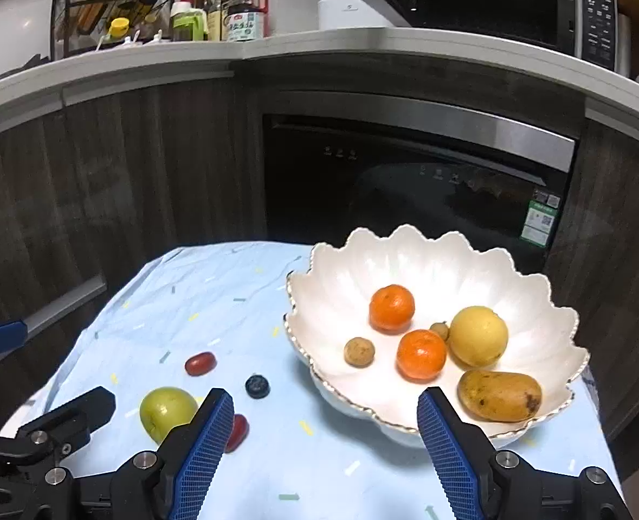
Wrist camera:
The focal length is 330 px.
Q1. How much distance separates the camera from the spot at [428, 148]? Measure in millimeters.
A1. 494 millimetres

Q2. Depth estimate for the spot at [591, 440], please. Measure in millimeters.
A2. 193 millimetres

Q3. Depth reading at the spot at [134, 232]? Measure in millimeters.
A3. 559 millimetres

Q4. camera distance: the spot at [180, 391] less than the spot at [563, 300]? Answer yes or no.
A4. yes

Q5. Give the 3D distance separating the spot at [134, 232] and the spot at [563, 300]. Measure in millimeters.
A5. 760 millimetres

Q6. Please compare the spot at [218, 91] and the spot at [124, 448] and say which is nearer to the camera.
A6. the spot at [124, 448]

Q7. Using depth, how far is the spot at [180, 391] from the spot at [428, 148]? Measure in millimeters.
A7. 476 millimetres

